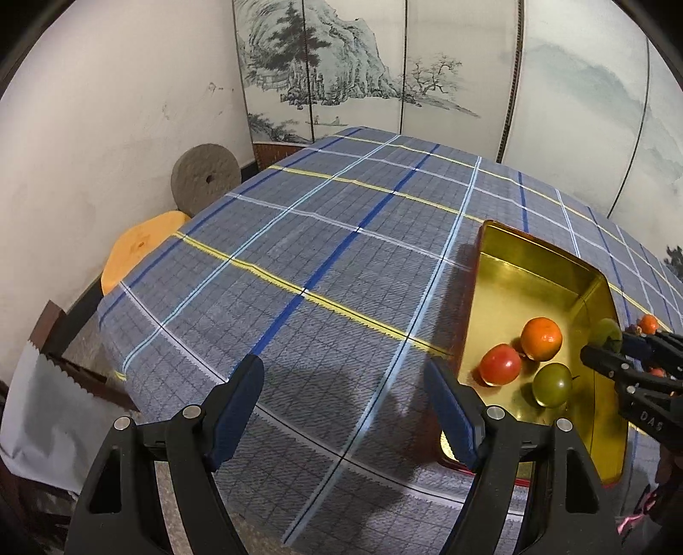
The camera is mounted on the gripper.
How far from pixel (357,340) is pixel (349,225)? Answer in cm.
roughly 15.5 centimeters
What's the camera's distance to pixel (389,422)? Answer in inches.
roughly 6.5 inches
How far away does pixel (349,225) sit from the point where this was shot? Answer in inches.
roughly 12.2 inches
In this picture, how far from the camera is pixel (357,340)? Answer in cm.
roughly 20.9 centimeters
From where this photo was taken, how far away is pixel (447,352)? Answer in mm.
roughly 199 millimeters
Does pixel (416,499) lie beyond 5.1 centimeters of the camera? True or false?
true
